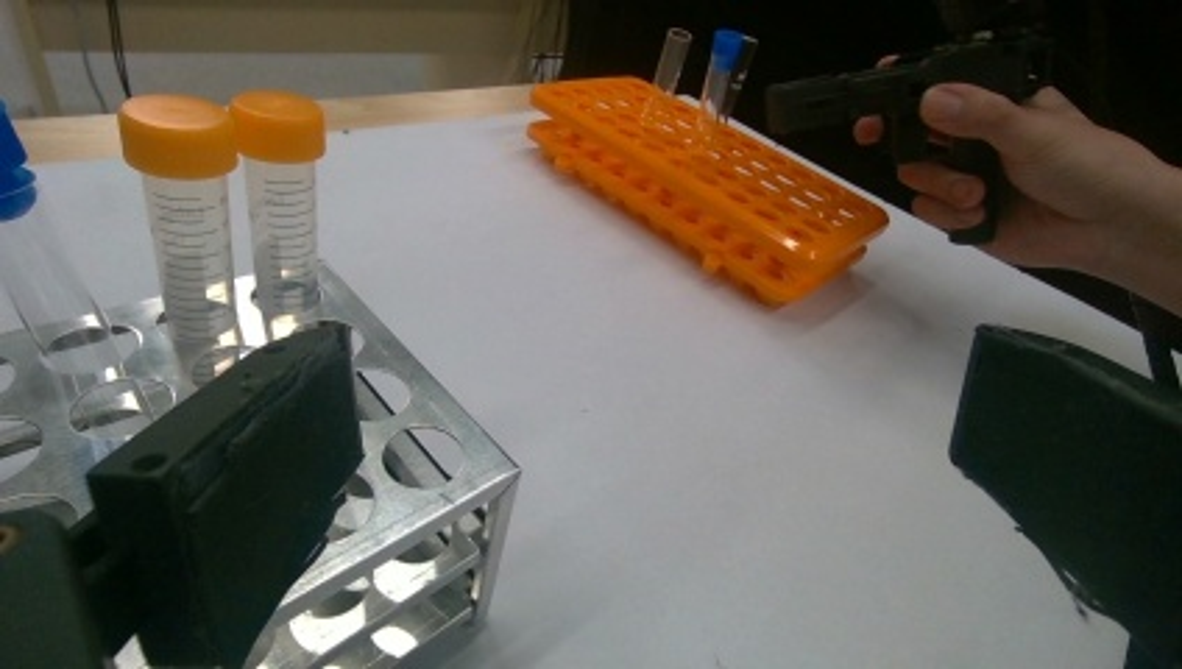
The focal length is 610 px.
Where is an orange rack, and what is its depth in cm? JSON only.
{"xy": [773, 227], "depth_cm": 34.8}
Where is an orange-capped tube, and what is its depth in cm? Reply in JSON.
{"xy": [277, 115], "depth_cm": 14.1}
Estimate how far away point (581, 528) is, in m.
0.224
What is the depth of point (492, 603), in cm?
19.5
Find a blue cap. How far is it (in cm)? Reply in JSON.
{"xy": [728, 37], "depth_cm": 34.4}
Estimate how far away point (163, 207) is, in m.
0.131
